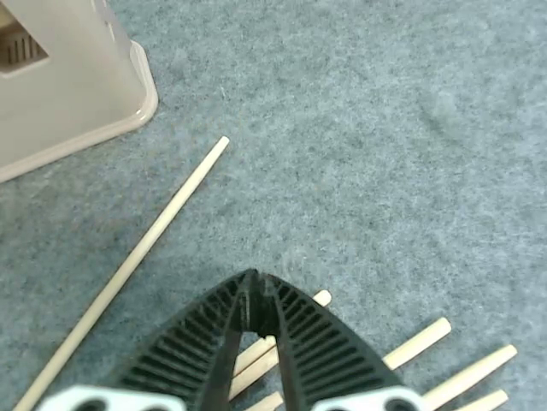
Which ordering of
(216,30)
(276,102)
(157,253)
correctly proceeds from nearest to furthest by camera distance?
(157,253) < (276,102) < (216,30)

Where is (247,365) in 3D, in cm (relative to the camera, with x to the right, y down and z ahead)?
(-1.4, 6.3, 15.3)

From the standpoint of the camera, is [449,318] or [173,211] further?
[173,211]

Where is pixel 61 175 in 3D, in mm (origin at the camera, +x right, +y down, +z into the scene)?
(-121, -17, 210)

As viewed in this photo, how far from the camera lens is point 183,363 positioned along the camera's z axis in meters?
0.083

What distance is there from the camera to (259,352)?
6.09 inches

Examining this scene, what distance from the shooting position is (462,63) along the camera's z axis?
0.209 metres

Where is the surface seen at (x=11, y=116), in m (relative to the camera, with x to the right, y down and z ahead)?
(-0.131, -0.043, 0.185)

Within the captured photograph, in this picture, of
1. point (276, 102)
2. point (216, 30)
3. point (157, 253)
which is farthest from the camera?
point (216, 30)

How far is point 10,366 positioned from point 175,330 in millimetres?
128

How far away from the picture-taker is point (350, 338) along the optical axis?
0.090m

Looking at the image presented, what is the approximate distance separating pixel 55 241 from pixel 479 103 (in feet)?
0.737

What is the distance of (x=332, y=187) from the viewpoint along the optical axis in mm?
186

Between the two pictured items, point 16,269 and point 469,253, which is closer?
point 469,253

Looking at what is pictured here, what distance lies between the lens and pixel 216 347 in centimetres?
9.0

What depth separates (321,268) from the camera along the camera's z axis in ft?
0.557

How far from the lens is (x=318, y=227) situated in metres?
0.178

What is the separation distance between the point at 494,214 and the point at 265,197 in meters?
0.104

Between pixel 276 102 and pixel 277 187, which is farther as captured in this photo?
pixel 276 102

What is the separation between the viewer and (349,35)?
0.227m

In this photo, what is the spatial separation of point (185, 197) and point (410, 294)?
113 mm

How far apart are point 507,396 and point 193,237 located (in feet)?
0.470

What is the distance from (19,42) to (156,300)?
12.3 cm
